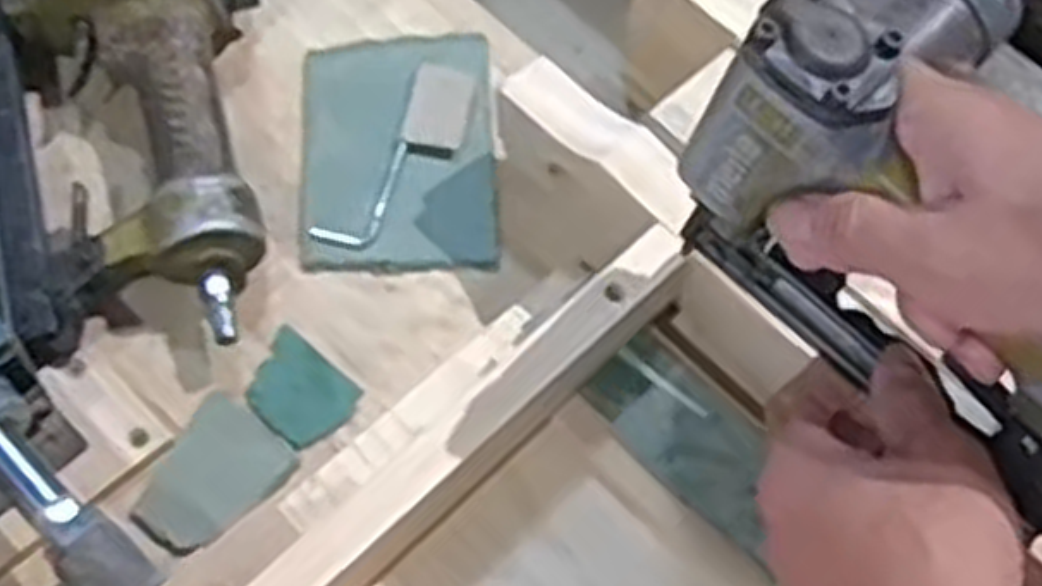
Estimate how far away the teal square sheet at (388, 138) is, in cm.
66.4
